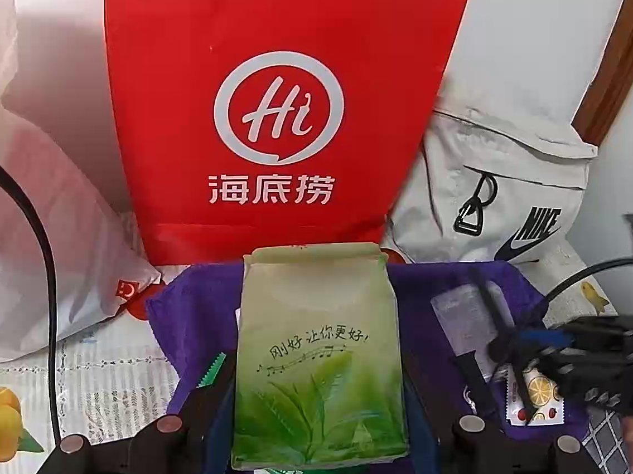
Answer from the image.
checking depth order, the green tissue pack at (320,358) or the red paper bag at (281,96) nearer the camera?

The green tissue pack, I think.

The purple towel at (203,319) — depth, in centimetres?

Roughly 24.5 centimetres.

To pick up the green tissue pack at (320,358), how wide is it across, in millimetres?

About 51 millimetres, judging by the image.

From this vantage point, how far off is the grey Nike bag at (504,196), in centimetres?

Approximately 30.7 centimetres.

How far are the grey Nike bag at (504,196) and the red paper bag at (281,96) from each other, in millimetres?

approx 242 millimetres

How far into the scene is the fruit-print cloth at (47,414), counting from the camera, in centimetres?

Approximately 18.7 centimetres.

